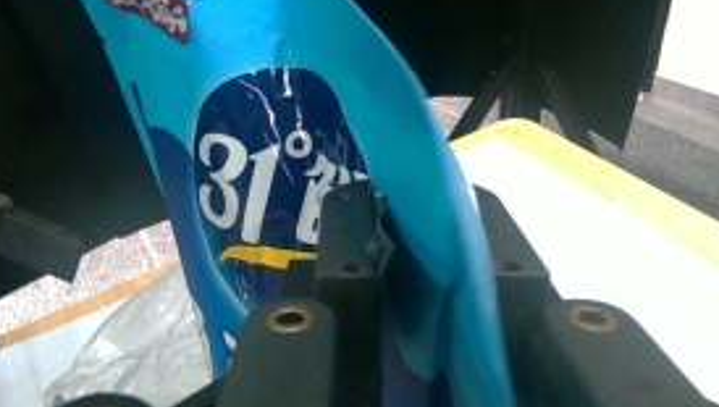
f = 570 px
Q: how far away is the spot at pixel (515, 305) from the camera in this shot
I need it in millimetres. Reply in plain English.
A: The camera sees the spot at pixel (515, 305) at a depth of 76 mm.
Q: Along the camera's depth axis, how much farther is the spot at pixel (376, 11) than the spot at pixel (497, 132)? I need it in millimetres. Reply in plain English.
A: With the spot at pixel (497, 132) set to zero depth, the spot at pixel (376, 11) sits at 753 mm.
Q: camera-to-spot at pixel (638, 269) minus camera-to-spot at pixel (69, 240)? I need it in millimetres. Reply in plain English.
A: The difference in camera distance, the spot at pixel (638, 269) minus the spot at pixel (69, 240), is 95 mm.
Q: Could you estimate how far the spot at pixel (234, 9) is from the camera? I need it in millimetres. Reply in plain English.
A: The camera's distance to the spot at pixel (234, 9) comes out to 121 mm.
Q: Find the depth of the spot at pixel (219, 30). I need it in millimetres. Reply in plain English.
A: The picture puts the spot at pixel (219, 30) at a depth of 126 mm.
